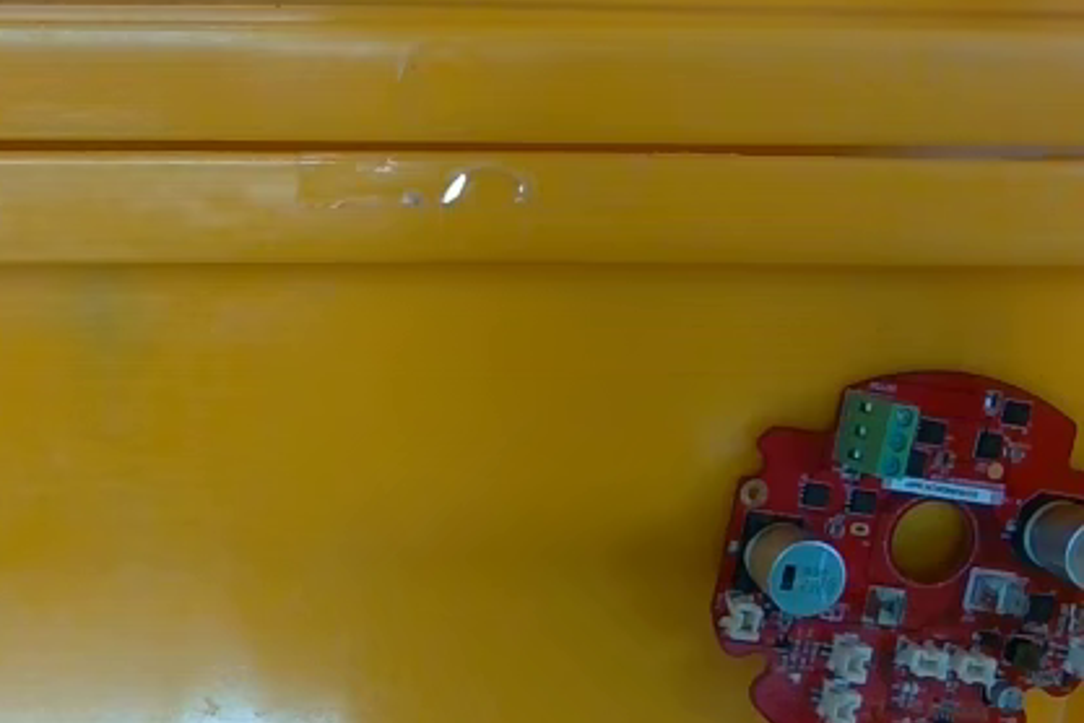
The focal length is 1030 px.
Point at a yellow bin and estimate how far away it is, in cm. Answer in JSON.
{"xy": [323, 235], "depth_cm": 14.1}
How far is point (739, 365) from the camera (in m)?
0.217
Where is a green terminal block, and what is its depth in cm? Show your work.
Position in the image: (877, 435)
Endpoints: (867, 475), (883, 398)
Size in the image = √((883 − 867)² + (475 − 398)²) = 79 px
Physical size ≈ 1.7 cm
Depth = focal length × physical size ÷ size in the image = 1030 × 1.7 ÷ 79 = 22.2 cm
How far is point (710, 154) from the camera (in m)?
0.139
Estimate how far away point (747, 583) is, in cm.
21.9
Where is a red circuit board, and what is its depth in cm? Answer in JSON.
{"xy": [955, 667], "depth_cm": 22.6}
